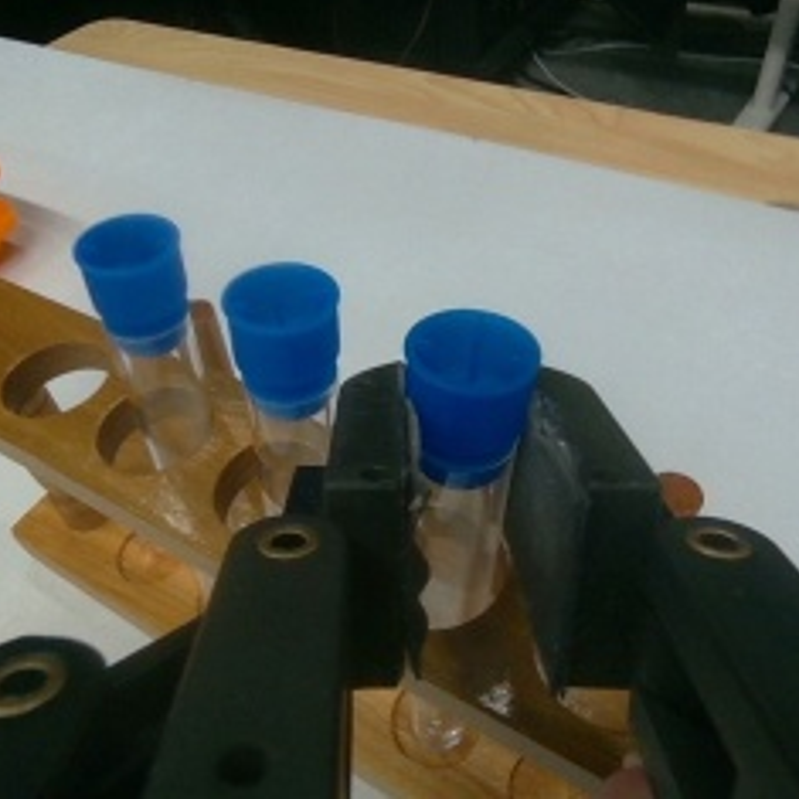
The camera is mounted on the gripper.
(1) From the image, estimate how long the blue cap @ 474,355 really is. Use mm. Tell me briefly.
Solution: The longest measurement of the blue cap @ 474,355 is around 19 mm.
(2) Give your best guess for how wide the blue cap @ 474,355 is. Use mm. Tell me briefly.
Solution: For the blue cap @ 474,355, the width is 13 mm.
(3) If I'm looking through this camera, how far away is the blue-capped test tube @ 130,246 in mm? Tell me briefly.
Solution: The distance between the lens and the blue-capped test tube @ 130,246 is 117 mm.
